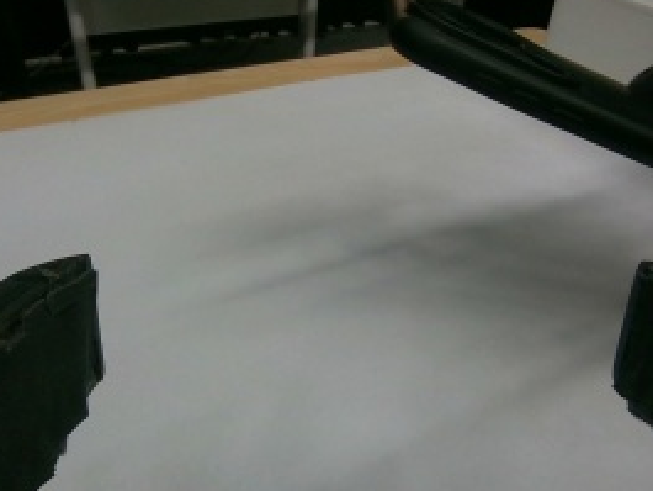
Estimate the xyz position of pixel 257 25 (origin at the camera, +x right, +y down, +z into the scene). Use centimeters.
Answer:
(-27.8, -87.8, 215.7)

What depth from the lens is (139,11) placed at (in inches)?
62.43

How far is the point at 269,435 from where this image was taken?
0.668 ft

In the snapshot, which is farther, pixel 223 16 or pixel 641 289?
pixel 223 16

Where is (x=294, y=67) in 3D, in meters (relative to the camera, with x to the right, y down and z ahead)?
(-0.033, -0.179, 0.544)

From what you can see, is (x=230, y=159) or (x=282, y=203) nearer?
(x=282, y=203)

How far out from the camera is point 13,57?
1458 millimetres

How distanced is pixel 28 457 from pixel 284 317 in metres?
0.184

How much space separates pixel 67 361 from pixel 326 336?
0.173 meters

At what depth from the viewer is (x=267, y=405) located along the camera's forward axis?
214 mm

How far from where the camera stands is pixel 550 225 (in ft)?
1.082

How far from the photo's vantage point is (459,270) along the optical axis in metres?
0.290

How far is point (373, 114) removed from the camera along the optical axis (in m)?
0.429

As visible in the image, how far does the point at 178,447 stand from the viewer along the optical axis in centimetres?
19.6

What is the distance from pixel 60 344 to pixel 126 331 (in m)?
0.170

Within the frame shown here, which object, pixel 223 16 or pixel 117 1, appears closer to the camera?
pixel 117 1

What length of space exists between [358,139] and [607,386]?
0.234m

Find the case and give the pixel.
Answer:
[553, 80]
